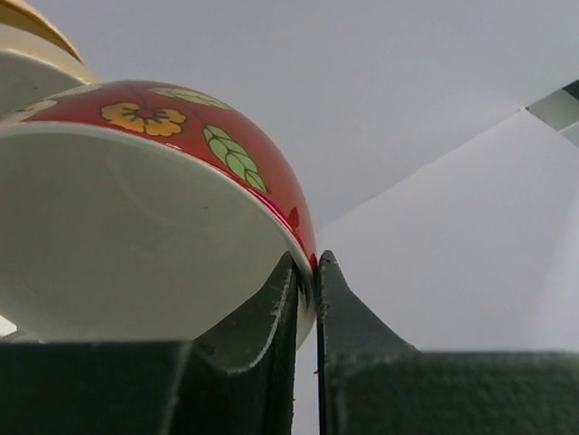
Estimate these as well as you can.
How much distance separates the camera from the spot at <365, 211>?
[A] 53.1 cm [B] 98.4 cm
[B] 98.4 cm
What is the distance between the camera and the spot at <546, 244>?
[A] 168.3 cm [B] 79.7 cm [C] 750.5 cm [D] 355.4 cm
[B] 79.7 cm
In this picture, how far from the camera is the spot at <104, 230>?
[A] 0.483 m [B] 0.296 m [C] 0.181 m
[C] 0.181 m
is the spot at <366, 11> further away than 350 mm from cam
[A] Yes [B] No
[A] Yes
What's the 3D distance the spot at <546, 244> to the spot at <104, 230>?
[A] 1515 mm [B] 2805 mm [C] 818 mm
[C] 818 mm
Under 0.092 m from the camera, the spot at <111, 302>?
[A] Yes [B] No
[B] No
